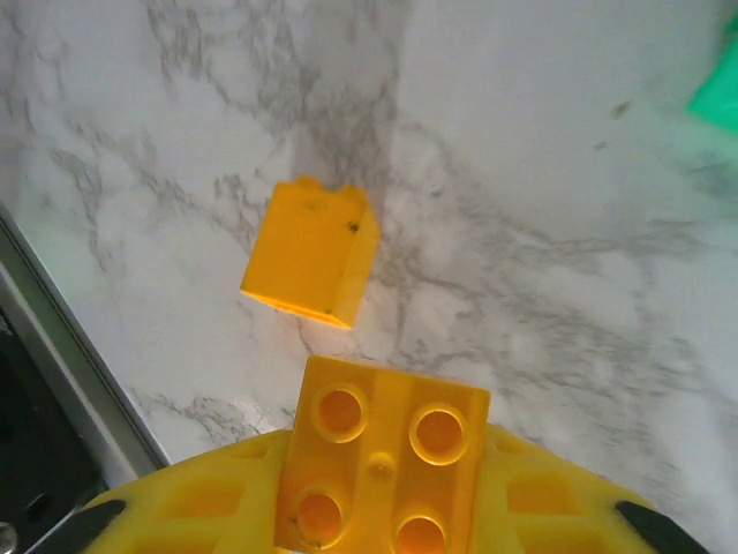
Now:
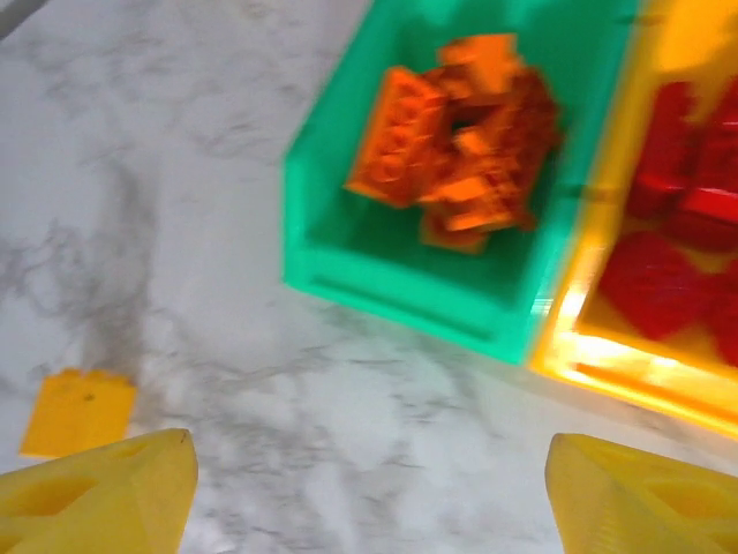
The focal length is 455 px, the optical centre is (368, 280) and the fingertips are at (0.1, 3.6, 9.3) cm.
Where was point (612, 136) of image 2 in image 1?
out of view
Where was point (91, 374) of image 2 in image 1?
[349, 192]
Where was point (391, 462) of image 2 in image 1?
out of view
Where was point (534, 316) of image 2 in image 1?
out of view
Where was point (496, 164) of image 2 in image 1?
out of view
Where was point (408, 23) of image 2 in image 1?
out of view
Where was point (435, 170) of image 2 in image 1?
out of view
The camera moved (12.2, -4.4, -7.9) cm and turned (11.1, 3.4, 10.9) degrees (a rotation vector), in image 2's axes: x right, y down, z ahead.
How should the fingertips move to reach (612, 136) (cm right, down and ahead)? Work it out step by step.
Match in image 1: out of view, so can't triangulate
Estimated depth ≈ 16.9 cm
Right of the camera = (x - centre x) * depth / focal length = (612 - 368) * 16.9 / 455 = 9.1 cm
Down from the camera = (y - centre y) * depth / focal length = (136 - 280) * 16.9 / 455 = -5.3 cm
From the fingertips = (right, down, depth) - fingertips = (9.1, -5.3, 16.9) - (0.1, 3.6, 9.3) = (9.0, -8.9, 7.6) cm
Between the fingers? no
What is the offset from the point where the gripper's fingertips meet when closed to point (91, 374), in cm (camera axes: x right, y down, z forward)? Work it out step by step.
Match in image 1: (349, 192)
Lens distortion: small
Without the rotation = (349, 192) rotated by (-11.1, -3.4, -10.9) degrees = (315, 288)
Shift in x = 315 - 91 = 224 px
Pixels from centre = 315 - 368 = -53 px
Depth = (focal length * move right - pixels from centre * move ahead) / shift = (455 * 12.2 - (-53) * (-7.9)) / 224 = (5551 - 418.7) / 224 = 5132.3 / 224 = 22.9 cm
Right of the camera ≈ -14.1 cm
Down from the camera ≈ 4.8 cm
From the fingertips = (right, down, depth) - fingertips = (-14.1, 4.8, 22.9) - (0.1, 3.6, 9.3) = (-14.2, 1.2, 13.6) cm
Between the fingers? no
